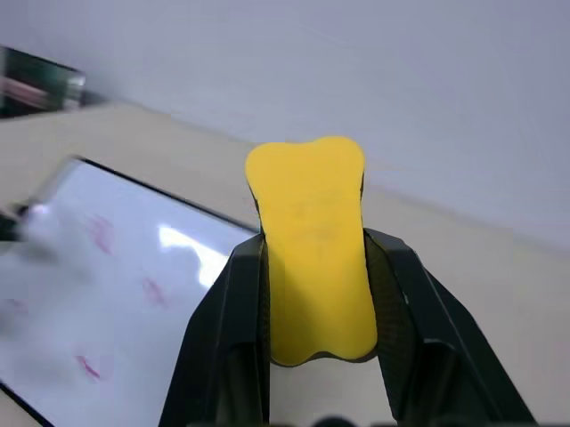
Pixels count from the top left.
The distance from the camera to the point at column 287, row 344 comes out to 0.088 meters.
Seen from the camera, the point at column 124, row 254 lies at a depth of 0.303 meters.
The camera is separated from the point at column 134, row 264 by 0.297 meters.
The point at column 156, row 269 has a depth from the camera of 0.292 meters.
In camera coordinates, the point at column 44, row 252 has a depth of 0.317 meters.
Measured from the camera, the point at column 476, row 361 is 0.061 meters away.
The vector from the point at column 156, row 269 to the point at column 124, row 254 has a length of 0.035 meters.
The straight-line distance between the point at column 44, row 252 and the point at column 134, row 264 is 0.094 meters.
